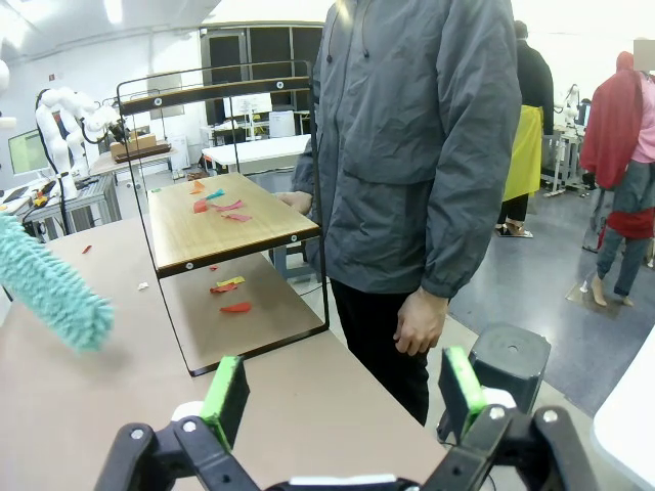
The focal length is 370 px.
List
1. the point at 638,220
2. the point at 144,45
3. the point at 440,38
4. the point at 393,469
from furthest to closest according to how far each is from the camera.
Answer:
the point at 144,45
the point at 638,220
the point at 440,38
the point at 393,469

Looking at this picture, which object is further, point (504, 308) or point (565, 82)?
point (565, 82)

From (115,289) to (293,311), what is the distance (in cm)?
38.1

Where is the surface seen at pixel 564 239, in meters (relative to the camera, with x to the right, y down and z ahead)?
(1.983, -0.125, 2.648)

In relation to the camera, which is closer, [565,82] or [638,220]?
[638,220]

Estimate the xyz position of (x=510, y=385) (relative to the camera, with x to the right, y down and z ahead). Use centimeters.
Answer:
(56.0, 39.9, 98.8)

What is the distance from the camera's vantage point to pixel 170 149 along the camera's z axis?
88.94 inches

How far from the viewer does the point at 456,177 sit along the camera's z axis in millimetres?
471

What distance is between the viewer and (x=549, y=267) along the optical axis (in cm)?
225.6

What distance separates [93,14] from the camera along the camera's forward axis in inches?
141.64

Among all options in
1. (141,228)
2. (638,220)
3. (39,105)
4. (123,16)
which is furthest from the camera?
(123,16)

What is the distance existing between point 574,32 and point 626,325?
4972 mm

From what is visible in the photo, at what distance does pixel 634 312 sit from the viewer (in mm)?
1683

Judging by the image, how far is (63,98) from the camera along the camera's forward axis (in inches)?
70.57

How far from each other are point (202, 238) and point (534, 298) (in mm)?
2070

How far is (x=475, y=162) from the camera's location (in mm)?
453

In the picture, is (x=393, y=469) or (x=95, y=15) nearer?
(x=393, y=469)

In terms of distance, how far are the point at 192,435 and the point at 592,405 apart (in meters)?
1.71

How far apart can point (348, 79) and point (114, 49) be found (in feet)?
21.01

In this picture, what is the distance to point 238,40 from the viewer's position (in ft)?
20.16

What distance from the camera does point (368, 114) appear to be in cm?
53.3

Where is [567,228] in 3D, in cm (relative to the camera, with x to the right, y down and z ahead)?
(216.6, -23.7, 283.8)

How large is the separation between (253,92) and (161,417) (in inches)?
15.18
